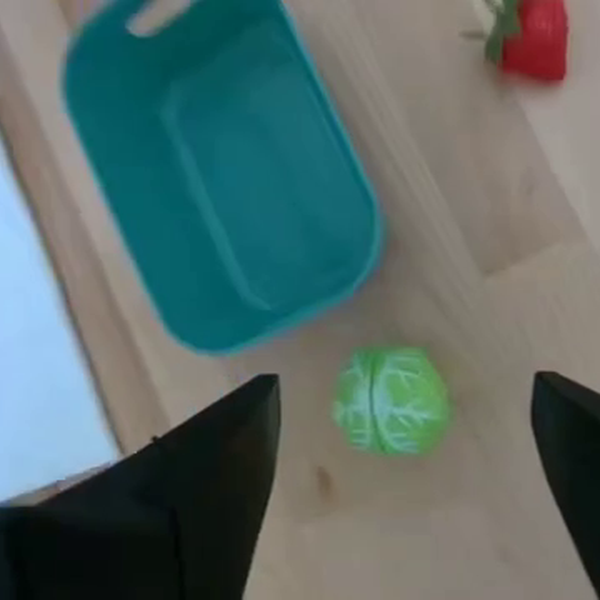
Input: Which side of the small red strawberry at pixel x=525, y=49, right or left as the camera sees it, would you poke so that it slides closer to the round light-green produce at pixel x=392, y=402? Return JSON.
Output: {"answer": "right"}
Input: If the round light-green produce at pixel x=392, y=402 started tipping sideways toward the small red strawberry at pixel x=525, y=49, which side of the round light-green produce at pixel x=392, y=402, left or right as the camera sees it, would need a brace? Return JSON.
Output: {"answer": "right"}
